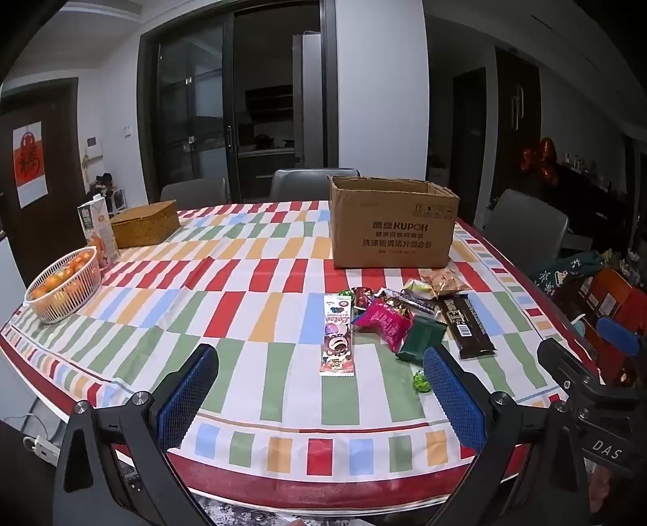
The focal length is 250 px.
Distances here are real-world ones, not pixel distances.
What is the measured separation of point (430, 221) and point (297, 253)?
0.280m

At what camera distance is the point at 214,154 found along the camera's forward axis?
62.95 inches

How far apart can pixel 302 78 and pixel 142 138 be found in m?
1.338

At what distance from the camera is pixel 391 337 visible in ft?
0.976

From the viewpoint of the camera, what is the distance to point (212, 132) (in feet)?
4.921

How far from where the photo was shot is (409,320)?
1.112ft

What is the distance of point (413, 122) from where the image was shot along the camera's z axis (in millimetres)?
1302

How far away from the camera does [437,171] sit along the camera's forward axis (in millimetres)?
3190

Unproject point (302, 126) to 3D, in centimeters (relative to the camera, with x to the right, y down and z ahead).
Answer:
(-13.0, -109.5, 158.7)

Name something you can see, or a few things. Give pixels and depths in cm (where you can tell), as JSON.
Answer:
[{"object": "juice carton", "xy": [99, 230]}, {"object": "long pink cartoon packet", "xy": [337, 336], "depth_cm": 30.6}, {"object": "open cardboard box", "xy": [392, 226], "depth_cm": 42.0}, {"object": "striped tablecloth", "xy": [283, 315], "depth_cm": 36.2}, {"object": "woven box", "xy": [145, 222], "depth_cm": 57.9}, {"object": "magenta bag", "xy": [384, 319], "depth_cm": 30.7}]

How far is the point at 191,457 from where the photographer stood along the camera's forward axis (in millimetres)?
171

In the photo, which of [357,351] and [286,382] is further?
[357,351]

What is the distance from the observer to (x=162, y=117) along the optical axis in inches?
55.16

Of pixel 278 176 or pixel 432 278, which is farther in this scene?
pixel 278 176

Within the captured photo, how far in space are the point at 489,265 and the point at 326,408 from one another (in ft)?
1.582

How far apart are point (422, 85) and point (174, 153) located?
6.229ft

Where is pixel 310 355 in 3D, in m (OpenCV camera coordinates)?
(-0.012, 0.100, 0.297)
